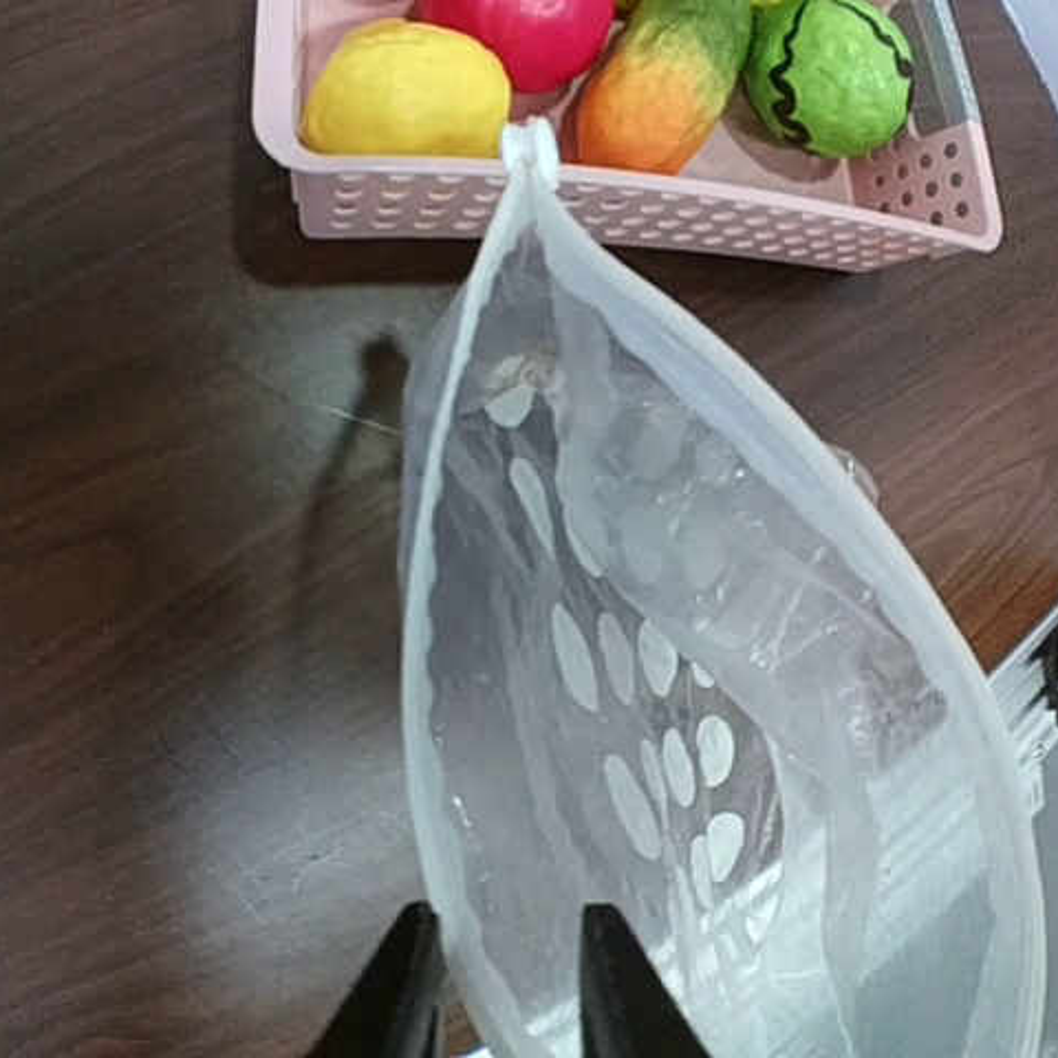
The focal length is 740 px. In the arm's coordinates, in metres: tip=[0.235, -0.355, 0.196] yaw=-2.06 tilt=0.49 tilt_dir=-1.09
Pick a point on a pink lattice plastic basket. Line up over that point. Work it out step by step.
Pink lattice plastic basket: pixel (662, 212)
Going straight down, the gripper lands at: (367, 677)
Offset right in the picture ≈ 0.092 m
Offset up in the picture ≈ 0.167 m
Picture right, in the arm's axes = (cos(yaw), sin(yaw)) = (cos(-2.06), sin(-2.06)) = (-0.470, -0.883)
Picture up, in the arm's axes = (-sin(yaw), cos(yaw)) = (0.883, -0.470)
Move = offset right × picture right + offset up × picture up = 0.092 × (-0.470, -0.883) + 0.167 × (0.883, -0.470) = (0.104, -0.160) m
New position = tip + move = (0.235, -0.355) + (0.104, -0.160) = (0.339, -0.515) m
Length of the move = √(0.104² + (-0.160)²) = 0.191 m
Already lined up (within 0.02 m)? 0.191 ≥ 0.02, so no
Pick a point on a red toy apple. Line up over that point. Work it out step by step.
Red toy apple: pixel (534, 27)
Going straight down, the gripper lands at: (367, 677)
Offset right in the picture ≈ 0.044 m
Offset up in the picture ≈ 0.233 m
Picture right, in the arm's axes = (cos(yaw), sin(yaw)) = (cos(-2.06), sin(-2.06)) = (-0.470, -0.883)
Picture up, in the arm's axes = (-sin(yaw), cos(yaw)) = (0.883, -0.470)
Move = offset right × picture right + offset up × picture up = 0.044 × (-0.470, -0.883) + 0.233 × (0.883, -0.470) = (0.185, -0.148) m
New position = tip + move = (0.235, -0.355) + (0.185, -0.148) = (0.420, -0.503) m
Length of the move = √(0.185² + (-0.148)²) = 0.237 m
Already lined up (within 0.02 m)? 0.237 ≥ 0.02, so no
